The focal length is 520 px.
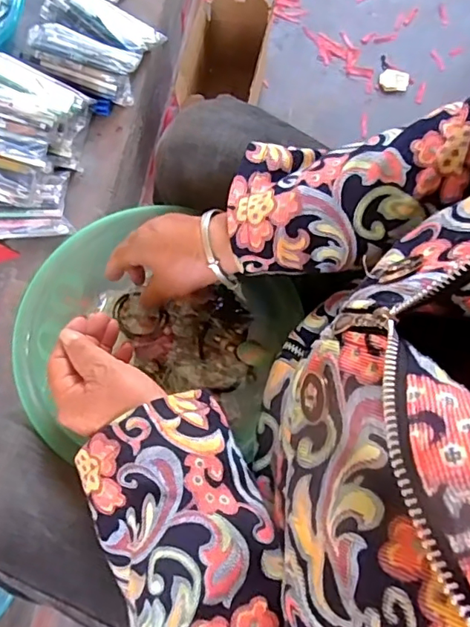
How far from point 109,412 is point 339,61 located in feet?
3.02

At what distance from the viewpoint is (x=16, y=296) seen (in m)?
0.69

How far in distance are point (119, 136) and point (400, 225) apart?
513 mm

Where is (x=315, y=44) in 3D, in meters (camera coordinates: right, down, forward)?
(0.165, -0.548, 1.036)

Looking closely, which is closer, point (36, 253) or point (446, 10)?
point (36, 253)

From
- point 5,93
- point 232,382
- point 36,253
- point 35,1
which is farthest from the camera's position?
point 35,1

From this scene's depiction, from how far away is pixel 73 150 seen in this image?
721 mm

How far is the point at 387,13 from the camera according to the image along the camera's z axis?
3.439 ft

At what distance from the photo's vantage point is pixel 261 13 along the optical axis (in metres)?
0.86

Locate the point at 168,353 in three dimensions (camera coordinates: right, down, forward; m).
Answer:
(-0.061, 0.035, 0.481)

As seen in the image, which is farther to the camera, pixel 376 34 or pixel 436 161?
pixel 376 34

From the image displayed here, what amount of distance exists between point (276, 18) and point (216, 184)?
2.581 ft

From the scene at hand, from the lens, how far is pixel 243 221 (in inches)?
15.09

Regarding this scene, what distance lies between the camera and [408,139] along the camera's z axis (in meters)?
0.36

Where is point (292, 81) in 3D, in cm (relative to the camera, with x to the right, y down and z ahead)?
(11.1, -45.4, 99.8)

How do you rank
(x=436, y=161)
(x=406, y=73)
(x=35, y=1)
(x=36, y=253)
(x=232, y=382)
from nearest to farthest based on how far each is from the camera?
(x=436, y=161), (x=232, y=382), (x=36, y=253), (x=35, y=1), (x=406, y=73)

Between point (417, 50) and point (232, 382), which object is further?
point (417, 50)

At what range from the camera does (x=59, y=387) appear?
0.38 metres

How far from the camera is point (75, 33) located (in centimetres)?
73.0

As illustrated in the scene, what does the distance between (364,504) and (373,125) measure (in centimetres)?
91.4

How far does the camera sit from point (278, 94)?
3.234 ft

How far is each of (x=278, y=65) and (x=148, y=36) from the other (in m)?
0.34

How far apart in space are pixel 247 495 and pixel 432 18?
1.08m
